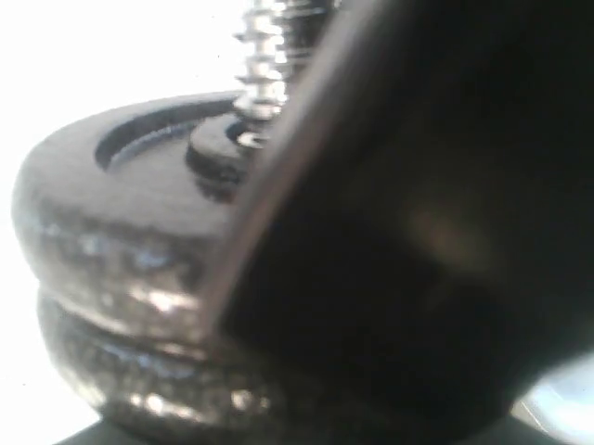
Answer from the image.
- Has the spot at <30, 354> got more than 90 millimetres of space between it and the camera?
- yes
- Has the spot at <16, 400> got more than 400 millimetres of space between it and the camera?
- no
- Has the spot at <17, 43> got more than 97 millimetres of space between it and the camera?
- yes
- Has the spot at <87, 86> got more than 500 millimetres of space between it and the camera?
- no
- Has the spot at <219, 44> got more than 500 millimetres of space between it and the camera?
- no
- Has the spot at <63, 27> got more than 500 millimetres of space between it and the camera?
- no
